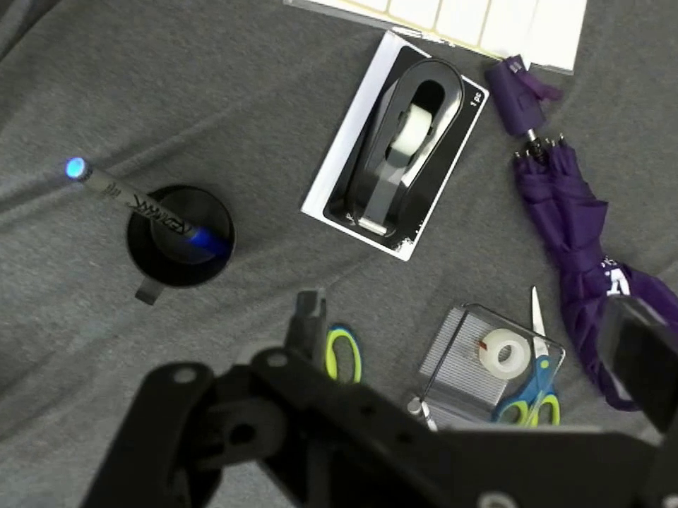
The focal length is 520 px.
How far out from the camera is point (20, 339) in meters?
0.513

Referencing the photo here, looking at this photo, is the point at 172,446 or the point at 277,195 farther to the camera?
the point at 277,195

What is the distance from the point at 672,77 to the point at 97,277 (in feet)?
2.174

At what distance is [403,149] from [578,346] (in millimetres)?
320

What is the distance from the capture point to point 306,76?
0.513 metres

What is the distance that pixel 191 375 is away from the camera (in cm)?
10.8

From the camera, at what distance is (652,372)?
0.423 ft

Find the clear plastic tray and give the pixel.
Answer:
(456, 371)

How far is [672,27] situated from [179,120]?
551 mm

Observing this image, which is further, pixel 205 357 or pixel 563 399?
pixel 563 399

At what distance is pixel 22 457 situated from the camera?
52.8cm

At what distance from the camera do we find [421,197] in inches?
20.72

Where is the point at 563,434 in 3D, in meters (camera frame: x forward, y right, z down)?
(0.093, 0.041, 0.033)

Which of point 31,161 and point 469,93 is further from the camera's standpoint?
point 469,93

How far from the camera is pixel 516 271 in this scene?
0.581m

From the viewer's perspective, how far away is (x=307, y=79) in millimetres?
514

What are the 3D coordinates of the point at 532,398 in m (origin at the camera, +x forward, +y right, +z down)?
(0.603, 0.230, 0.173)

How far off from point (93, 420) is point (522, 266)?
0.482 metres
